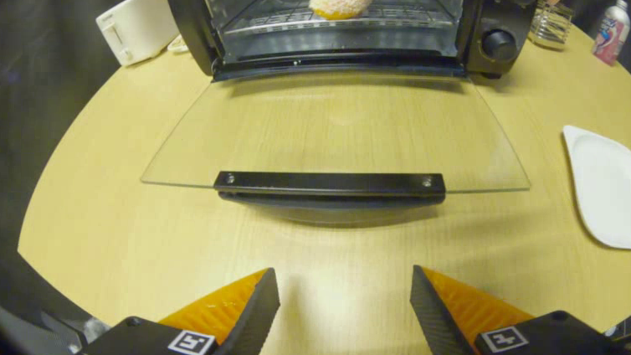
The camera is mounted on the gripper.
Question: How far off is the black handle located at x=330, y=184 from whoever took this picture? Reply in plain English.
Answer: Looks like 14.7 cm.

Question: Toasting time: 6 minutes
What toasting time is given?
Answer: 6 minutes

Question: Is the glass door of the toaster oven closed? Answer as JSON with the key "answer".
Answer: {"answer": "no"}

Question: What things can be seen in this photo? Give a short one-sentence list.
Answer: A toaster oven with its glass door open and some food inside, a white plate, a white object at the back left, a glass jar, a bottle, a light wooden table and two orange-and-black gripper fingers.

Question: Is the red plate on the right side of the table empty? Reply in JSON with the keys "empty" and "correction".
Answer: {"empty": true, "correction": "The plate on the right is white, not red."}

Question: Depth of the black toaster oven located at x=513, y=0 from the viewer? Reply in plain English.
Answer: Roughly 13.1 cm from the viewpoint.

